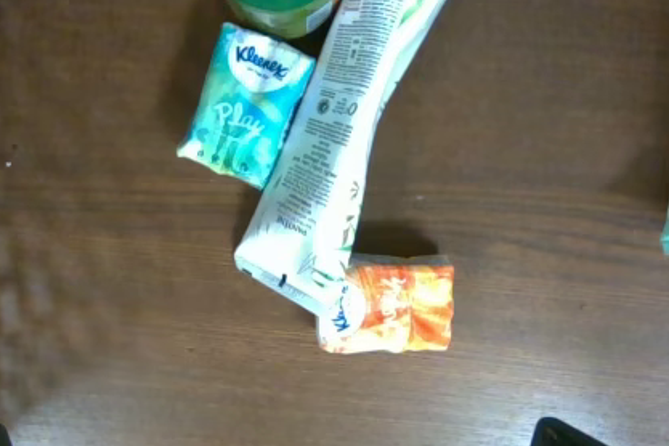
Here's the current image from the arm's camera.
Question: relative to the teal tissue pack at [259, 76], is the green-lidded jar down or up in the photo
Answer: up

Question: Is the teal tissue pack too wide to fit between gripper fingers that open to 3 centimetres? Yes or no?
Answer: yes

Question: Which direction, right or left, gets the teal tissue pack over to the orange packet?
Answer: right

Question: I need the green-lidded jar at the orange packet. Do I move it left or right in the picture?
Answer: right

